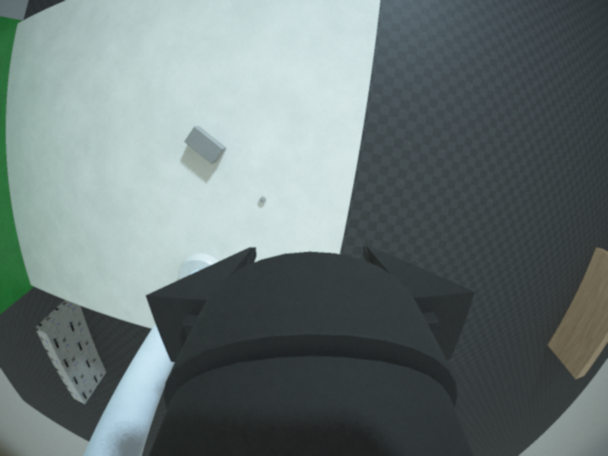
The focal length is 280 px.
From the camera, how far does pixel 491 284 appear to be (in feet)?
4.334

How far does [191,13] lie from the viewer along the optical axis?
1.065 feet

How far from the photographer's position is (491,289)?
1.333 metres

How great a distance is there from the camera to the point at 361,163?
1.117m

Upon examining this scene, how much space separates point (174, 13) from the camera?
32.2cm

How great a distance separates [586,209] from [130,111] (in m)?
2.272

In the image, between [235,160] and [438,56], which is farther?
[438,56]

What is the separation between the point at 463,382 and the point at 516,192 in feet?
4.696

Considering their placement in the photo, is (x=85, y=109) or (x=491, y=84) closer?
(x=85, y=109)

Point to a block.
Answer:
(205, 144)

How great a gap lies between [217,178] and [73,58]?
16.02 inches

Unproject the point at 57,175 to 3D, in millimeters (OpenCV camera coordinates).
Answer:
(-515, -110, 415)

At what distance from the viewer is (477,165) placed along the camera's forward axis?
1100 millimetres

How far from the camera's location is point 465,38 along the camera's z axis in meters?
0.895

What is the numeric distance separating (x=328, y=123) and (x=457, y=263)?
1.206 m

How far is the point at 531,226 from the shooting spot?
47.10 inches

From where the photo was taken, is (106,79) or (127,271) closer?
(106,79)

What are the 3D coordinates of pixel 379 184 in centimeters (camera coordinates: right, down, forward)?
(32.2, -18.5, 114.6)
